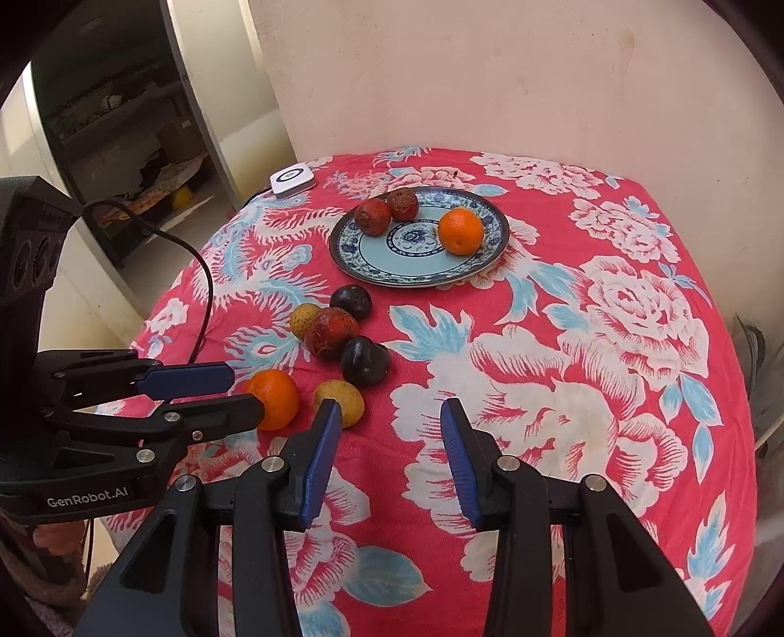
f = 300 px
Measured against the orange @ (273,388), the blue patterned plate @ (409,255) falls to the right in the image.
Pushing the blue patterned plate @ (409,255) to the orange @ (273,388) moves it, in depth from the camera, closer
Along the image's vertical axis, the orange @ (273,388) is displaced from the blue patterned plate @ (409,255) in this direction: down.
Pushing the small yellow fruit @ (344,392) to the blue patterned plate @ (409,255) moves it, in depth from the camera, farther
